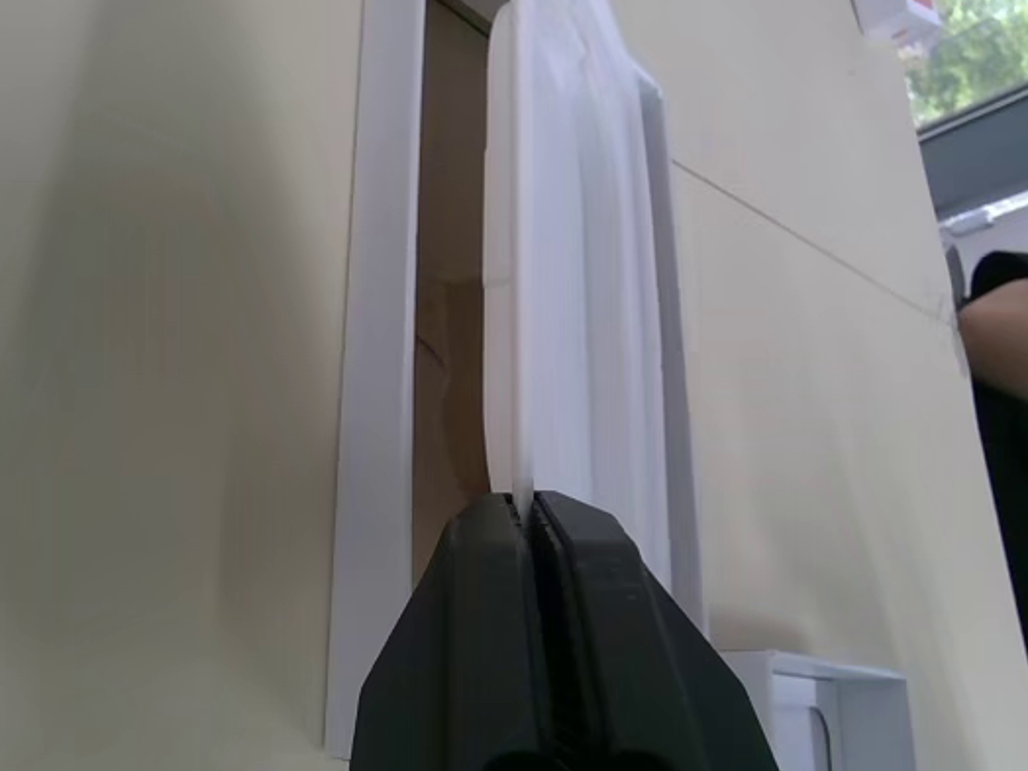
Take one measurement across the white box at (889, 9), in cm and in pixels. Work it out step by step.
True span ≈ 4.4 cm
Endpoints: (856, 9), (936, 9)
Apparent span = 936 - 856 = 80 px
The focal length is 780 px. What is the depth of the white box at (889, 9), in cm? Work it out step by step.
Distance = focal length * true span / apparent span = 780 * 4.4 / 80 = 42.9 cm
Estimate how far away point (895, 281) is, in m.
0.41
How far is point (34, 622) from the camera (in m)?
0.10
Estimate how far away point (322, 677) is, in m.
0.12
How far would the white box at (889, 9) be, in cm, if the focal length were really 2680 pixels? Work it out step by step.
Distance = focal length * true span / apparent span = 2680 * 4.4 / 80 = 147.4 cm
